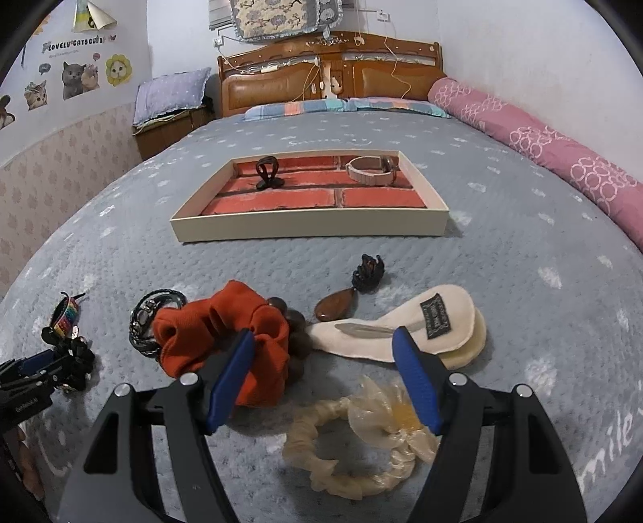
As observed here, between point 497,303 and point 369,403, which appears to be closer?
point 369,403

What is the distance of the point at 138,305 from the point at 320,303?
0.17 metres

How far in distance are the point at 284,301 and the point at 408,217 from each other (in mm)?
152

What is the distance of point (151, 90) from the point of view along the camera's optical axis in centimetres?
124.9

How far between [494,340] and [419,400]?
0.13m

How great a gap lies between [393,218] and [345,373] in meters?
0.17

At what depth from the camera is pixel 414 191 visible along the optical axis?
348 mm

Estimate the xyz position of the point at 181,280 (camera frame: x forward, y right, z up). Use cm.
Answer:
(23.0, -14.8, -1.7)

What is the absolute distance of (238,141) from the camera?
0.78 meters

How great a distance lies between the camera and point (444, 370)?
0.256ft

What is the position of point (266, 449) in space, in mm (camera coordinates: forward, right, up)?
(111, -32, -107)

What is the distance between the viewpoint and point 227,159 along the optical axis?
22.94 inches

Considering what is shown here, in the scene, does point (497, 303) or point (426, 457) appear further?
point (497, 303)

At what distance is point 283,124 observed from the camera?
98.4cm

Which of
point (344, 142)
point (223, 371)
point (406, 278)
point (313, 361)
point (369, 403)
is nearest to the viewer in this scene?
point (223, 371)

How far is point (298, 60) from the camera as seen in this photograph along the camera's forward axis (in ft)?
4.64

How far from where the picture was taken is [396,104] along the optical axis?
125.1 centimetres
